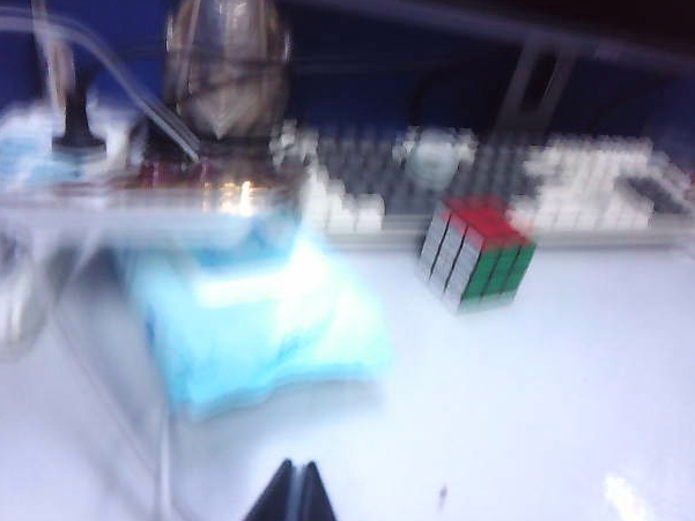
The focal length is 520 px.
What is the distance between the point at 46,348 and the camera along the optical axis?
28.4 centimetres

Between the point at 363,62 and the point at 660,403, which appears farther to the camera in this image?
the point at 363,62

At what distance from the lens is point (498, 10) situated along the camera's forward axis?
0.439 m

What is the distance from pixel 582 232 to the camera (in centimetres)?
48.4

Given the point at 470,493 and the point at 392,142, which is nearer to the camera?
the point at 470,493

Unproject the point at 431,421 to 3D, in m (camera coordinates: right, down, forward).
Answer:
(0.046, 0.088, 0.287)

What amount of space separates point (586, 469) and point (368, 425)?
117mm

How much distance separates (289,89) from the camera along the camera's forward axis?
19.82 inches

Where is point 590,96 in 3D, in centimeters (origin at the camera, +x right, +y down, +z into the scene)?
(29.1, -19.7, 63.0)

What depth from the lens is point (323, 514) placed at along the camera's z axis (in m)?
0.080

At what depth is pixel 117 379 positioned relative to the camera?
27.5 cm

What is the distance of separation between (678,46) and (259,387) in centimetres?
48.2

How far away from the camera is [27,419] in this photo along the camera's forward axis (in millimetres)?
247

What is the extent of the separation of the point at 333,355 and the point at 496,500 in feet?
0.340

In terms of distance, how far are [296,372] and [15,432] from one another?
0.129 meters

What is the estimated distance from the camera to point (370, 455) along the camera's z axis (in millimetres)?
261

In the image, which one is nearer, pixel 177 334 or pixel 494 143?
pixel 177 334
